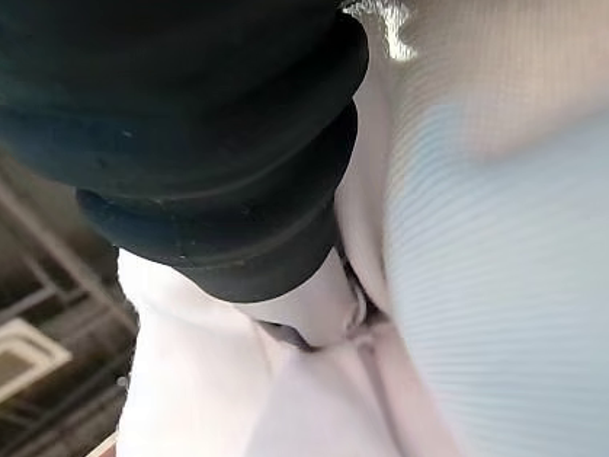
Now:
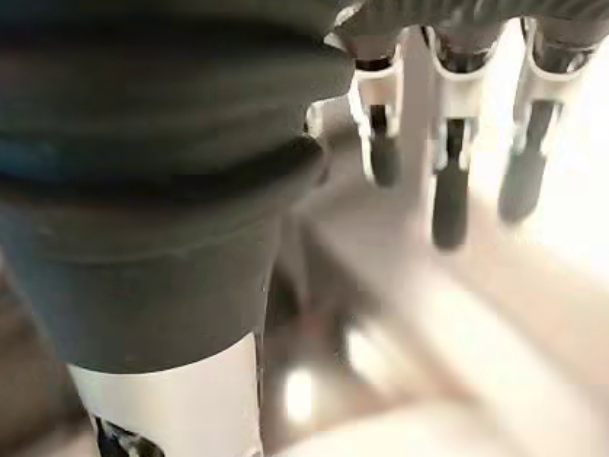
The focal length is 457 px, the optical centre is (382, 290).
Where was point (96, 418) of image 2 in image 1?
on the gripper
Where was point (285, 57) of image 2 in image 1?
on the gripper
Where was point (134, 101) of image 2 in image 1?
on the gripper
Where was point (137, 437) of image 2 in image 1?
on the gripper
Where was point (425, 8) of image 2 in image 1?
moved
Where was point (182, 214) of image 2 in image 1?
on the gripper
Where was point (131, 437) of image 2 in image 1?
on the gripper
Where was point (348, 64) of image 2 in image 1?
on the gripper
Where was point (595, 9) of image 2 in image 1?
moved
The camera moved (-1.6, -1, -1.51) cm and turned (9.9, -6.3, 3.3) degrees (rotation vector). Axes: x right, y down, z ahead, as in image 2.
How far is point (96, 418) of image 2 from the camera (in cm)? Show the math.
Same point in image 1: it moves with the camera, so can't triangulate
Depth by eye ≈ 7.7 cm
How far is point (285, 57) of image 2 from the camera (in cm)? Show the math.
Same point in image 1: it moves with the camera, so can't triangulate
Depth by eye ≈ 6.3 cm
